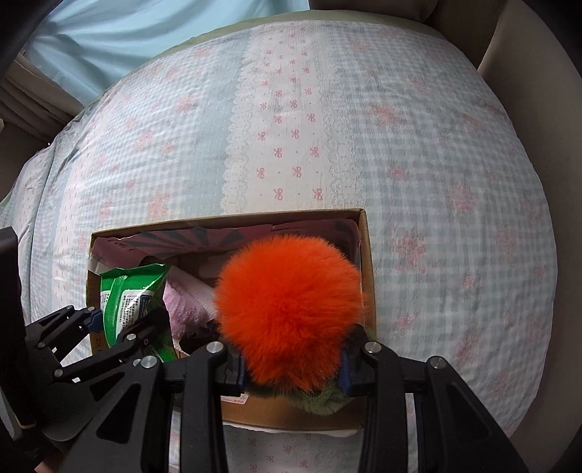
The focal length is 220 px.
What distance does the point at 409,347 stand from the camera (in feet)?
0.694

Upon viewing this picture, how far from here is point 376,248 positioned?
239 millimetres

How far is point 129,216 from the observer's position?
0.310 metres

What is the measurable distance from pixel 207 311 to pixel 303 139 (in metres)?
0.251

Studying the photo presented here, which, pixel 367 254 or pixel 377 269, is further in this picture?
pixel 377 269

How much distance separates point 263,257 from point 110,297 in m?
0.135

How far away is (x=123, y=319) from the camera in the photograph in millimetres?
119

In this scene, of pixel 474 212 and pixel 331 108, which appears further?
pixel 331 108

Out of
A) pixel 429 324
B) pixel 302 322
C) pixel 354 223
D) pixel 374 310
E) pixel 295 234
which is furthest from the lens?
pixel 429 324

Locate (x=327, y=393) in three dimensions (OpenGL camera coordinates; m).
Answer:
(0.015, -0.061, -0.079)

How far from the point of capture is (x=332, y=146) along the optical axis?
0.878 feet

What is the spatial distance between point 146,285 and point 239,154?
223mm

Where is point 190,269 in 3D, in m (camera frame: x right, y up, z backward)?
(-0.130, -0.026, -0.266)

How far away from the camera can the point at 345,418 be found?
12.9cm

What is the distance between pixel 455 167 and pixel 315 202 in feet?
0.684

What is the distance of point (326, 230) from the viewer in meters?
0.181

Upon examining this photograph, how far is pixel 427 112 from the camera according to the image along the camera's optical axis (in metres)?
0.249
